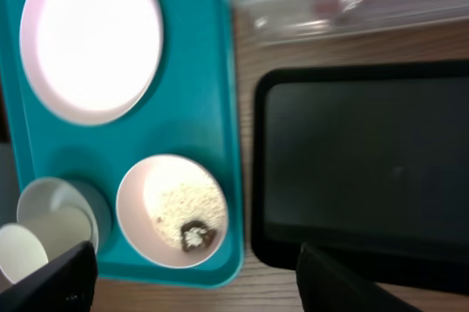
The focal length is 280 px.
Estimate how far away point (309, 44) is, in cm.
27.0
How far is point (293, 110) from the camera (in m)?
0.281
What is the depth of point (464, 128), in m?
0.242
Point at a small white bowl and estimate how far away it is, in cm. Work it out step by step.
Position in the image: (164, 167)
Opposite edges: (130, 169), (214, 253)
Span in the image = √((214 - 130)² + (253 - 169)²) = 119 px
Physical span ≈ 12.1 cm
Distance from the camera = focal length × physical span / span in the image = 280 × 12.1 / 119 = 28.5 cm
